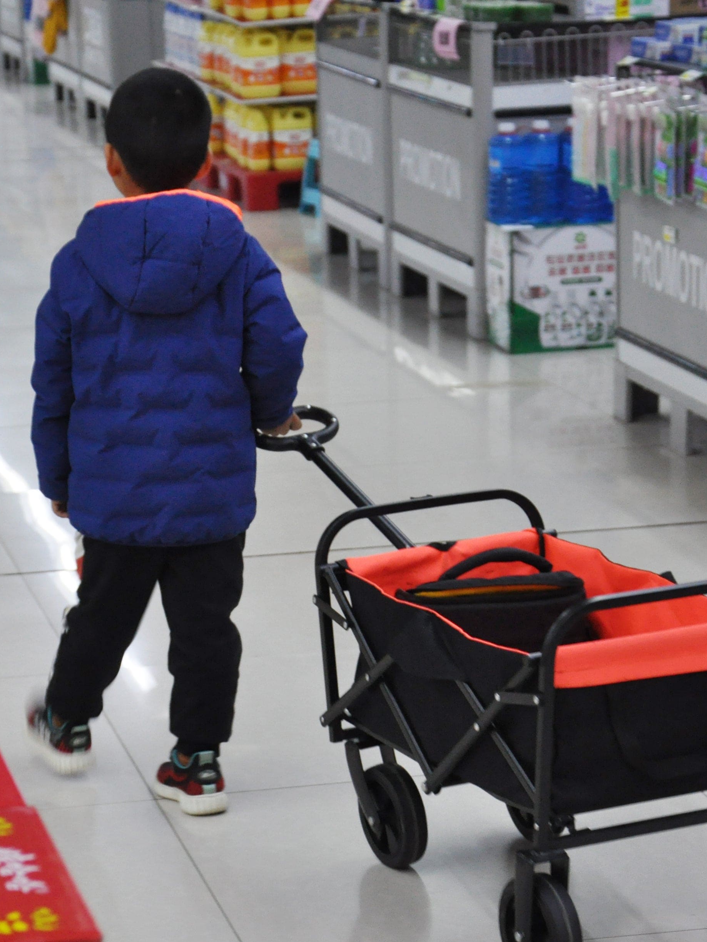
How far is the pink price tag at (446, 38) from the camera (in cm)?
1421.1
